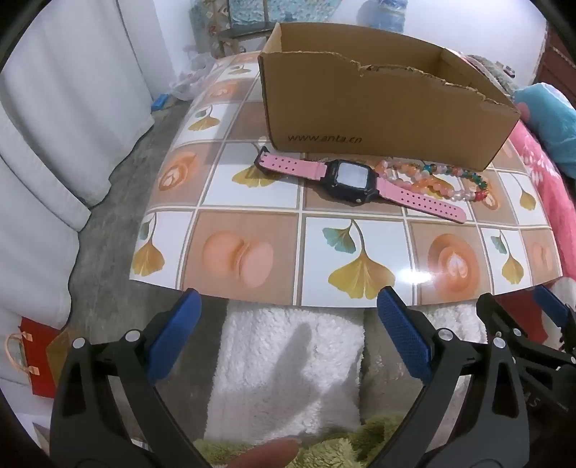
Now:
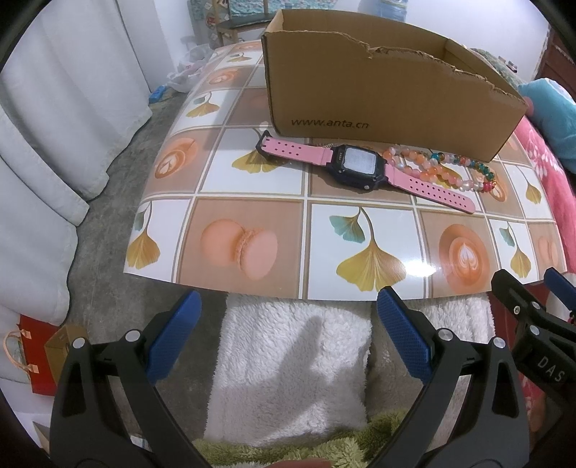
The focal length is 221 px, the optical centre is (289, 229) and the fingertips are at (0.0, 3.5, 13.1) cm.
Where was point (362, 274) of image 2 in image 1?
[352, 283]
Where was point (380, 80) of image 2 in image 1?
[371, 96]
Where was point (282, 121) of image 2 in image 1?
[278, 137]
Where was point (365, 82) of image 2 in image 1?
[357, 99]
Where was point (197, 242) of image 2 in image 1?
[199, 252]
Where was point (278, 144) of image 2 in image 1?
[275, 159]
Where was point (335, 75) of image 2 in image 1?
[328, 93]
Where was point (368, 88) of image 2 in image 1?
[360, 104]
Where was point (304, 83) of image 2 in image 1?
[299, 101]
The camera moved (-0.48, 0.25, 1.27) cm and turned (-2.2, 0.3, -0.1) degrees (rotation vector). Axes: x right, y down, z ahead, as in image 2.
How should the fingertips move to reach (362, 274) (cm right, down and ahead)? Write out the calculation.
Match in image 1: (352, 283)
Lens distortion: small
Corrected for the turn = (352, 283) rotated by (2.2, -0.3, 0.1) degrees = (350, 274)
Parallax in x = 350 - 362 = -12 px
Pixels from centre = 350 - 289 = 61 px
Depth = (focal length · move right - pixels from centre · move ahead) / parallax = (221 · (-0.48) - 61 · 1.27) / (-12) = (-106.08 - 77.47) / (-12) = -183.55 / (-12) = 15.3 cm
Right of the camera ≈ 5.3 cm
Down from the camera ≈ 3.3 cm
From the fingertips = (right, down, depth) - fingertips = (5.3, 3.3, 15.3) - (0.0, 3.5, 13.1) = (5.3, -0.2, 2.2) cm
Between the fingers? no
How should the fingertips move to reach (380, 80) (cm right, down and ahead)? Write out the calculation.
Match in image 1: (371, 96)
Lens distortion: too large to triangulate
Depth by eye ≈ 15.0 cm
Right of the camera ≈ 8.0 cm
Down from the camera ≈ -13.1 cm
From the fingertips = (right, down, depth) - fingertips = (8.0, -13.1, 15.0) - (0.0, 3.5, 13.1) = (8.0, -16.6, 1.9) cm
Between the fingers? no
